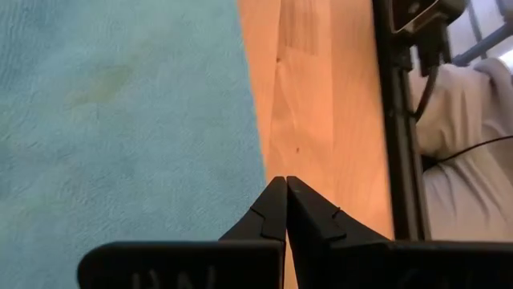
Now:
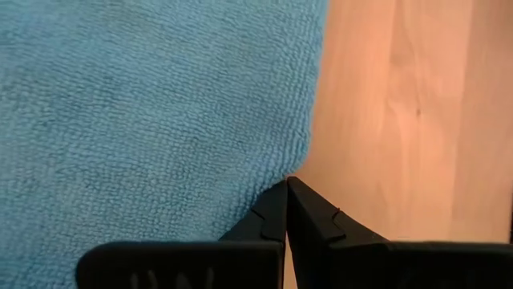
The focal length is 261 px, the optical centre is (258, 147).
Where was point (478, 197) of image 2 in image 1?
hidden
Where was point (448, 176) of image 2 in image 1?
hidden
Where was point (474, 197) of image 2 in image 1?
hidden
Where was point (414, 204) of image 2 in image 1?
hidden
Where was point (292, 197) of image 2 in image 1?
on the gripper
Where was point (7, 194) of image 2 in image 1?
out of view
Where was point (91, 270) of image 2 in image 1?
on the gripper
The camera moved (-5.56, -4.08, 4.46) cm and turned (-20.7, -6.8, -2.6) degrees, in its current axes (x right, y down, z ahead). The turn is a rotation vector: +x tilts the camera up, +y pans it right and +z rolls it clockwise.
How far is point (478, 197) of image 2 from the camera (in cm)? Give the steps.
In image 1: hidden, so can't triangulate
Depth ≈ 11.3 cm
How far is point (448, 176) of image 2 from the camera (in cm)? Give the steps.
In image 1: hidden, so can't triangulate
Depth ≈ 11.0 cm
